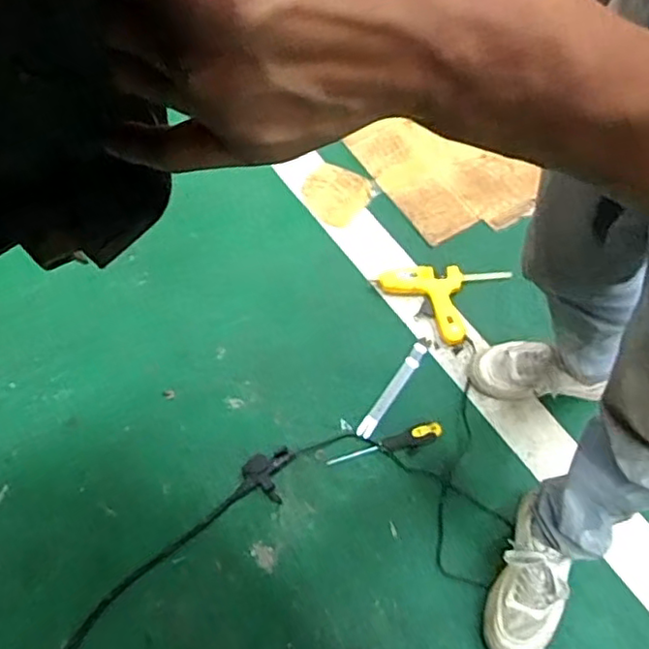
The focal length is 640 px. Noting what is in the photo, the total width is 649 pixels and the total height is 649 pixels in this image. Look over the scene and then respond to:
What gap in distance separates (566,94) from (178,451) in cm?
104.3

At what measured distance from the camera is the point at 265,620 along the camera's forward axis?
101.8cm

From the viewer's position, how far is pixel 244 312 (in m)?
1.300

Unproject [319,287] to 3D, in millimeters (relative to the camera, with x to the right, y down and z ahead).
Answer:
(-11, -77, 1334)

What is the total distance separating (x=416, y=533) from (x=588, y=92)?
993mm

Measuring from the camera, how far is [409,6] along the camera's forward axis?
0.592 ft

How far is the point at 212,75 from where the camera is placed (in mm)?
189

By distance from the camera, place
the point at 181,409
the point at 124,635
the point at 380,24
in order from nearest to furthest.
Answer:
the point at 380,24
the point at 124,635
the point at 181,409

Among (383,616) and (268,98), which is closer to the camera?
(268,98)

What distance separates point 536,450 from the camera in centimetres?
119.7

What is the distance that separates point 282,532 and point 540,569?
0.421 metres

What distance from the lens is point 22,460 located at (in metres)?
1.145

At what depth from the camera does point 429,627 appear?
40.80 inches

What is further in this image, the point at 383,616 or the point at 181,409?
the point at 181,409

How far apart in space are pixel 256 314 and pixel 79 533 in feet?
1.667

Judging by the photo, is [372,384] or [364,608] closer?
[364,608]

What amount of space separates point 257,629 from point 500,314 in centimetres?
74.0

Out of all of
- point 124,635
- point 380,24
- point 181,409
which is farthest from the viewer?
point 181,409

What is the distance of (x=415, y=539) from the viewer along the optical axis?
1089mm

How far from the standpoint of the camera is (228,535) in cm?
108.3

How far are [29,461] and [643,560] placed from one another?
43.71 inches

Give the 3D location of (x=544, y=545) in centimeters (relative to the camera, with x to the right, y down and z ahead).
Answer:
(35.4, 35.6, 103.7)

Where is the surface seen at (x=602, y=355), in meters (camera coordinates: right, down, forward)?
(0.463, 0.051, 1.076)
